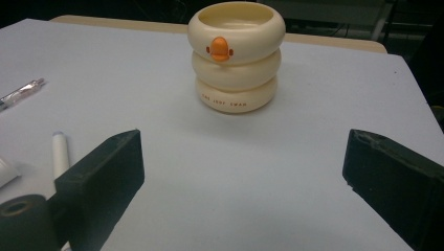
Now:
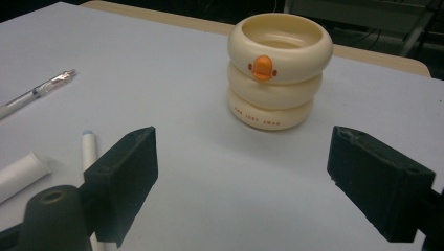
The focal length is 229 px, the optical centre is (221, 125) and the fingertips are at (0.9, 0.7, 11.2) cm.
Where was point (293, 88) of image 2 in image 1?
[253, 67]
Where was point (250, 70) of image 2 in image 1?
[209, 53]
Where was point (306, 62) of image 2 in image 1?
[260, 39]
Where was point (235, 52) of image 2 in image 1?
[194, 40]
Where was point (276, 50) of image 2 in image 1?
[231, 31]
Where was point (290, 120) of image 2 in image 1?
[257, 101]
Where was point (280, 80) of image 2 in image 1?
[238, 59]
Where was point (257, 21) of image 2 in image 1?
[213, 11]
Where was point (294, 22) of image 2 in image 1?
[248, 9]
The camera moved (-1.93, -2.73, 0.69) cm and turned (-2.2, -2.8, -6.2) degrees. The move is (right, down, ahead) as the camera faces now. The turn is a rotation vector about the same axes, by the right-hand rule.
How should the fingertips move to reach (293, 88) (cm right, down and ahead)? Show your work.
Match in image 1: (253, 67)
Lens distortion: small
With the camera's turn undone = (253, 67) rotated by (2.2, 2.8, 6.2) degrees = (272, 62)
Parallax in y = 62 - 88 = -26 px
Pixels from centre = 62 - 125 = -63 px
Depth = (focal length * move down - pixels from centre * move ahead) / parallax = (229 * (-2.73) - (-63) * 0.69) / (-26) = (-625.17 - (-43.47)) / (-26) = -581.7 / (-26) = 22.4 cm
Right of the camera = (x - centre x) * depth / focal length = (293 - 221) * 22.4 / 229 = 7.0 cm
Down from the camera = (y - centre y) * depth / focal length = (88 - 125) * 22.4 / 229 = -3.6 cm
Offset = (right, down, depth) - fingertips = (7.0, -3.6, 22.4) - (0.9, 0.7, 11.2) = (6.1, -4.3, 11.2) cm
Would closing now pinch that exact spot? no
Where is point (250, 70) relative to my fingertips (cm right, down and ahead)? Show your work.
Match in image 1: (209, 53)
Lens distortion: small
With the camera's turn undone = (209, 53) rotated by (2.2, 2.8, 6.2) degrees = (229, 43)
Parallax in y = 43 - 70 = -27 px
Pixels from centre = 43 - 125 = -82 px
Depth = (focal length * move down - pixels from centre * move ahead) / parallax = (229 * (-2.73) - (-82) * 0.69) / (-27) = (-625.17 - (-56.58)) / (-27) = -568.59 / (-27) = 21.1 cm
Right of the camera = (x - centre x) * depth / focal length = (250 - 221) * 21.1 / 229 = 2.7 cm
Down from the camera = (y - centre y) * depth / focal length = (70 - 125) * 21.1 / 229 = -5.1 cm
Offset = (right, down, depth) - fingertips = (2.7, -5.1, 21.1) - (0.9, 0.7, 11.2) = (1.8, -5.8, 9.9) cm
Would closing now pinch that exact spot? no
